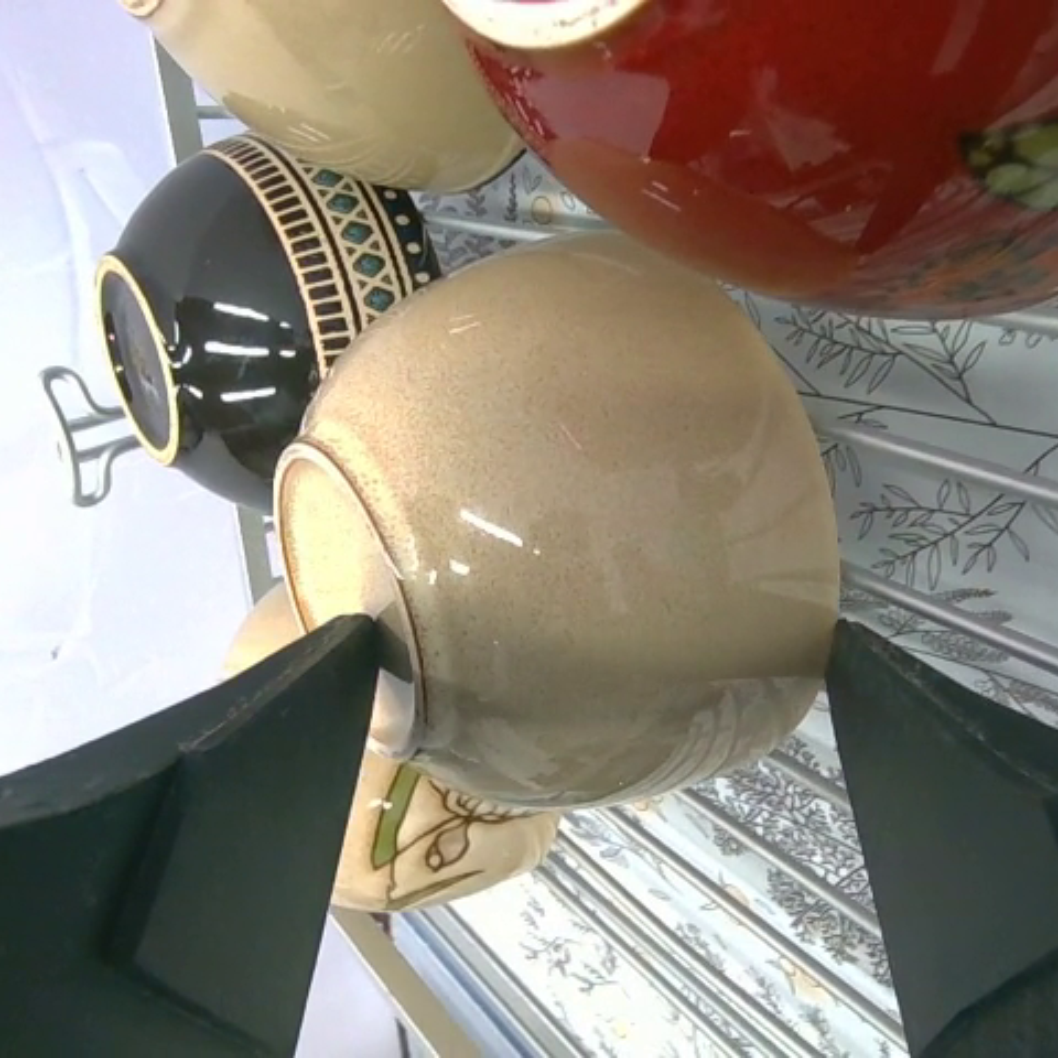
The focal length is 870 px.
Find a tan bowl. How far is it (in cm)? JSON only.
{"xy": [554, 472], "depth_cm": 12.5}
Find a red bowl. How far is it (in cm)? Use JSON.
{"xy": [878, 155], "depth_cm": 7.2}
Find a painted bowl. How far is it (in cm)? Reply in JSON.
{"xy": [256, 258], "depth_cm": 19.6}
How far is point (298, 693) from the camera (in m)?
0.112
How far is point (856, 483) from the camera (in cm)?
19.2
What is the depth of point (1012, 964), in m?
0.081
